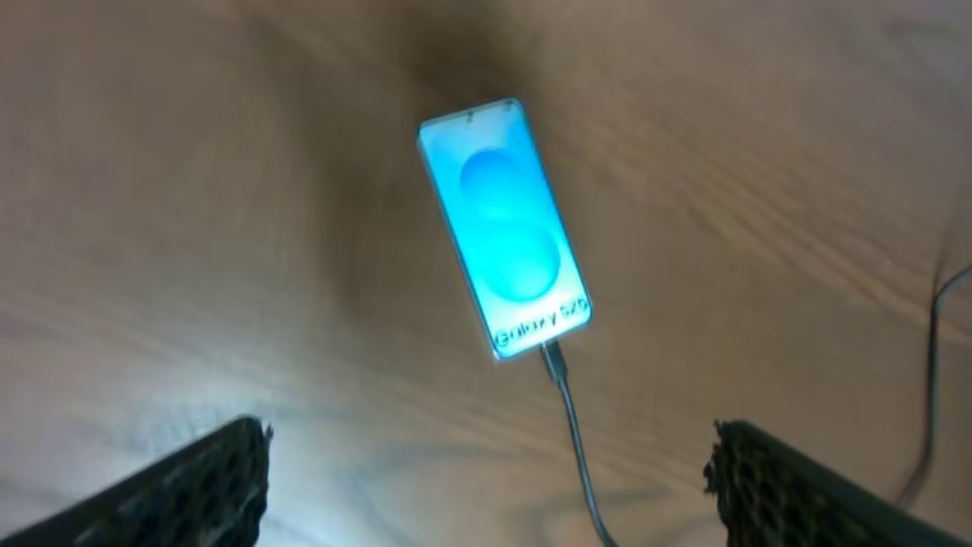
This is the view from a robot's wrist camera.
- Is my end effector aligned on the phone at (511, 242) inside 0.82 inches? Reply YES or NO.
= NO
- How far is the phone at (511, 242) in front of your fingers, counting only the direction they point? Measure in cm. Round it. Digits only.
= 20
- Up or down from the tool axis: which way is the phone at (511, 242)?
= down
